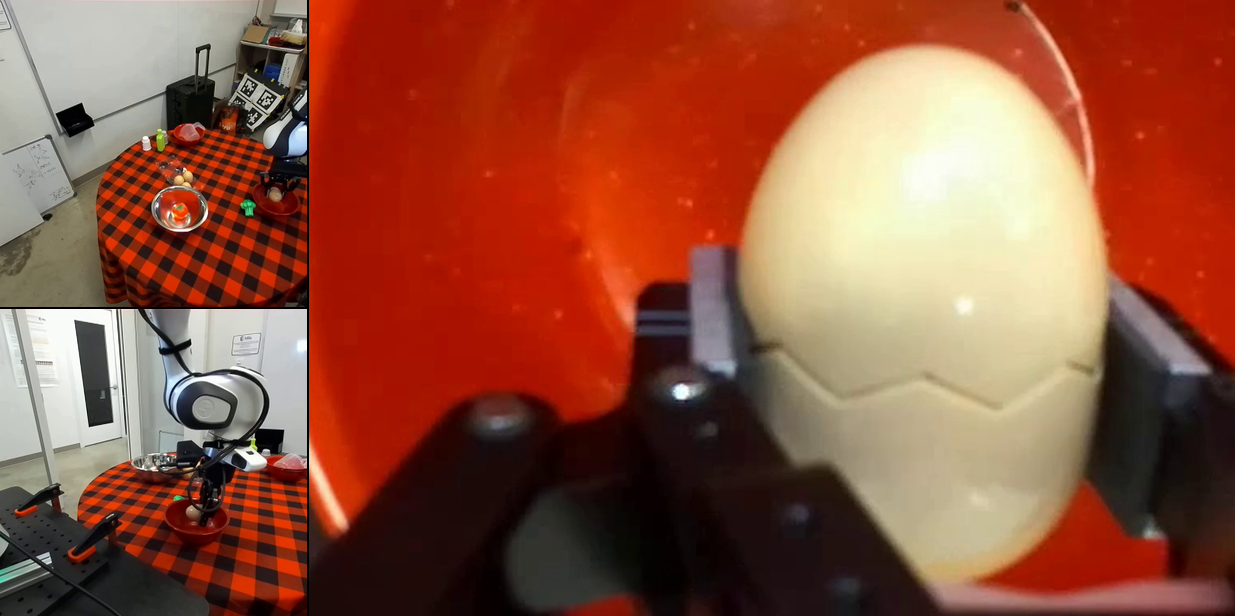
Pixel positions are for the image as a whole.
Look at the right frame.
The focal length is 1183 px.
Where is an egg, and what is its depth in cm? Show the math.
Position in the image: (927, 222)
Endpoints: (756, 344), (1107, 286)
Size in the image = sqrt((1107 - 756)^2 + (344 - 286)^2) = 356 px
True size: about 4.2 cm
Depth = focal length * true size / size in the image = 1183 * 4.2 / 356 = 14.0 cm
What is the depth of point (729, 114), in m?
0.192
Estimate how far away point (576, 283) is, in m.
0.194
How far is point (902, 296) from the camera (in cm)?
13.0
